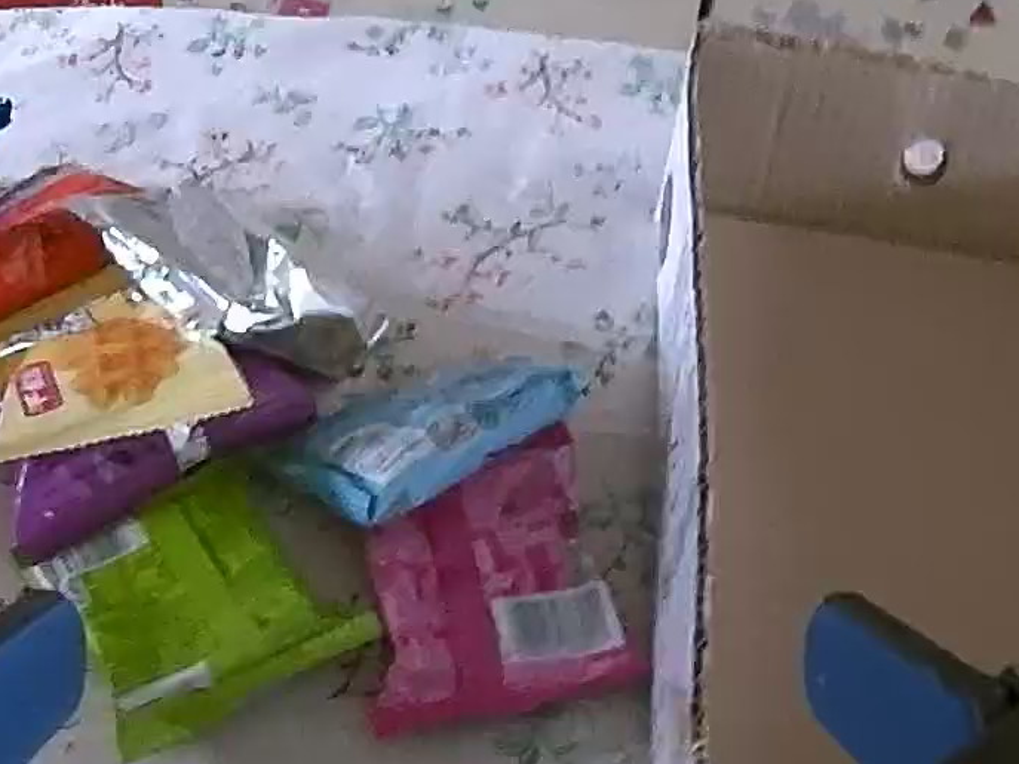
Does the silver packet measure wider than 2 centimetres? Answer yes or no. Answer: Yes.
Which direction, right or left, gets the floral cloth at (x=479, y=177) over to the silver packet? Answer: Left.
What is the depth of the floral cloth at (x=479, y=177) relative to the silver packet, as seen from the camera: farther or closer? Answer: Farther.
